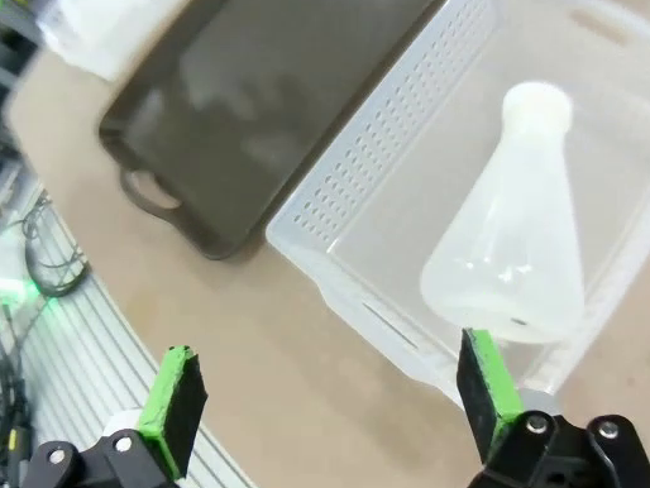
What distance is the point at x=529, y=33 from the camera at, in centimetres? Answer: 33.8 centimeters
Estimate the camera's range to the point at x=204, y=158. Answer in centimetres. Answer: 46.0 centimeters
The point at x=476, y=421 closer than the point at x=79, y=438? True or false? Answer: True
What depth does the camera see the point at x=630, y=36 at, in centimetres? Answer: 25.7 centimeters
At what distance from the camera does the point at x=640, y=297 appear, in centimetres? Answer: 27.6 centimeters
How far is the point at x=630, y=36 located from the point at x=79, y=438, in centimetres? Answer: 86.5 centimeters
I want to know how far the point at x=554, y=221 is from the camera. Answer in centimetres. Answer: 25.6 centimeters
